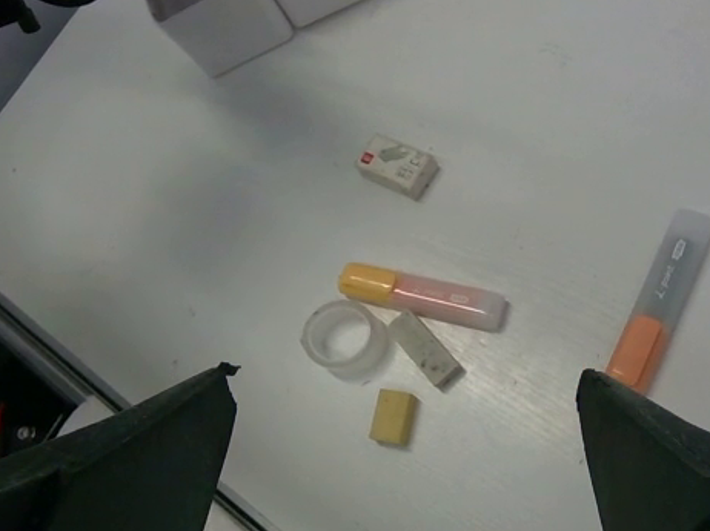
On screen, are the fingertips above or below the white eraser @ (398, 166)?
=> The fingertips appear below the white eraser @ (398, 166) in the image.
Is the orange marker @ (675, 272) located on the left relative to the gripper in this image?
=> nope
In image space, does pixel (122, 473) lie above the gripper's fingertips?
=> Nope.
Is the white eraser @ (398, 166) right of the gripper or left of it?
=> Left, I think.
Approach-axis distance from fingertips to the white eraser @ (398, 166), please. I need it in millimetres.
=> 271 millimetres from the fingertips.
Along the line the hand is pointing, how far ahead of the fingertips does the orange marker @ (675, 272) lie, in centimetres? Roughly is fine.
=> Estimated 16 centimetres.
